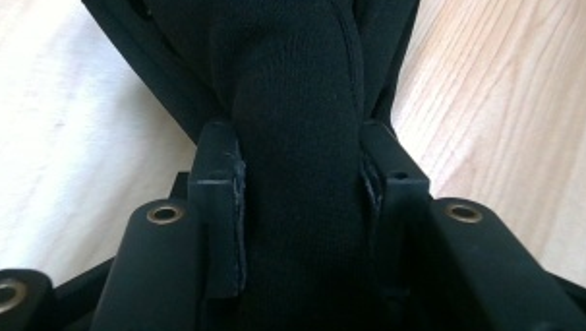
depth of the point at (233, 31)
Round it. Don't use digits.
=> Nine centimetres.
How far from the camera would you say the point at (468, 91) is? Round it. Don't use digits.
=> Seventeen centimetres.
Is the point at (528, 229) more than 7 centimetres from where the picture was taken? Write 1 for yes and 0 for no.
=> 1
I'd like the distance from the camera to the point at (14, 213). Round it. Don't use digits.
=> Twelve centimetres.
